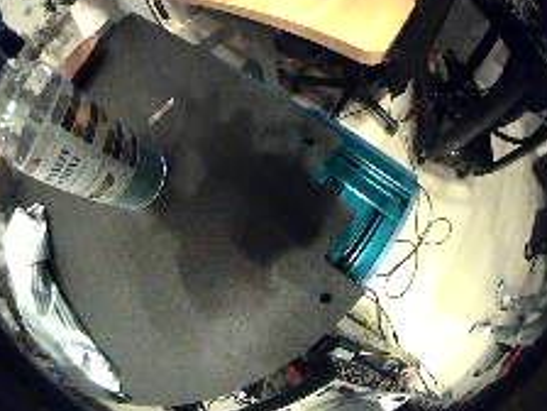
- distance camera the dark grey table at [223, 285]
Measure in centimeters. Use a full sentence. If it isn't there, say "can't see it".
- The dark grey table at [223, 285] has a depth from the camera of 15.2 cm.
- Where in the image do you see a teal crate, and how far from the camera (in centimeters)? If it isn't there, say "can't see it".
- [372, 206], 15.9 cm
